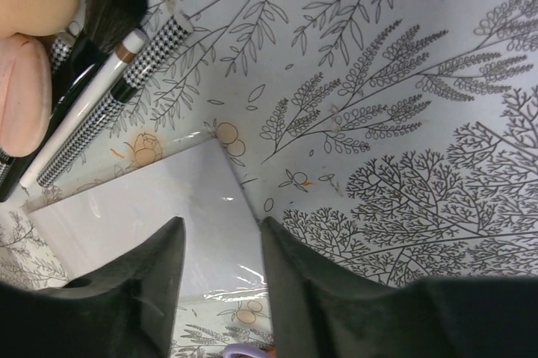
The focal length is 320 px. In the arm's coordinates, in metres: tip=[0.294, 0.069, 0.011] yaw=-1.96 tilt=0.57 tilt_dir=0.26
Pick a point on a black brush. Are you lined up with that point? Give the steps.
Black brush: pixel (114, 16)
Spot straight below the gripper: (229, 212)
Error right in the image ≈ -0.044 m
Error up in the image ≈ 0.087 m
Image right, in the arm's axes = (cos(yaw), sin(yaw)) = (cos(-1.96), sin(-1.96)) = (-0.379, -0.925)
Image up, in the arm's axes = (-sin(yaw), cos(yaw)) = (0.925, -0.379)
Move = error right × image right + error up × image up = -0.044 × (-0.379, -0.925) + 0.087 × (0.925, -0.379) = (0.097, 0.008) m
Goal = tip + move = (0.294, 0.069) + (0.097, 0.008) = (0.391, 0.077) m
Length of the move = √(0.097² + 0.008²) = 0.097 m
Lined up (within 0.02 m)? 0.097 ≥ 0.02, so no
